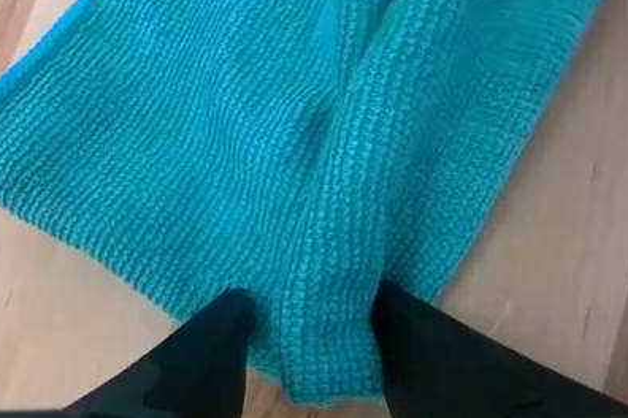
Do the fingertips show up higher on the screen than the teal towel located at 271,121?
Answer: No.
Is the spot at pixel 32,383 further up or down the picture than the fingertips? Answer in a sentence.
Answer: In the picture, the spot at pixel 32,383 appears further down.
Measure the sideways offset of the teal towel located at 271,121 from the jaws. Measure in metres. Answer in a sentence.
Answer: With respect to the gripper tips, the lateral displacement of the teal towel located at 271,121 is 0.007 m to the left.
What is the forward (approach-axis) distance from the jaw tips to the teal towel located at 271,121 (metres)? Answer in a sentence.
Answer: Looking down the gripper's axis, the fingertips are behind the teal towel located at 271,121 by 0.018 m.
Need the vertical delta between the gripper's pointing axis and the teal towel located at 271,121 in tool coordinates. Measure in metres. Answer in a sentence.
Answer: Seen from the wrist camera, the teal towel located at 271,121 sits off the gripper axis vertically, at 0.037 m up.
